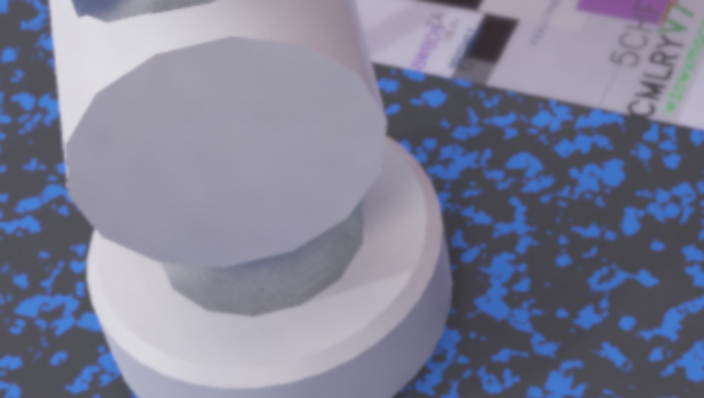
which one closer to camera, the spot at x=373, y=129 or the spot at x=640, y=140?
It looks like the spot at x=373, y=129 is nearer.
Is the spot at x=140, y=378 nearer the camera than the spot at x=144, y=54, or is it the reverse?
The spot at x=144, y=54 is in front.
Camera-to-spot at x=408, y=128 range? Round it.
64 centimetres.
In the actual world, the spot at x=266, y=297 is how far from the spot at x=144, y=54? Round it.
They're about 11 centimetres apart.
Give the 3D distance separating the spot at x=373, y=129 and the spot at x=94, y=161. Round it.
Close to 7 centimetres.
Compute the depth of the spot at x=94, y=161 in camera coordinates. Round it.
It's 47 centimetres away.
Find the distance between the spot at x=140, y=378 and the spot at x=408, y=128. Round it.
Approximately 13 centimetres.
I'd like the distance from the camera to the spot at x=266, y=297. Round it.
Looks like 54 centimetres.
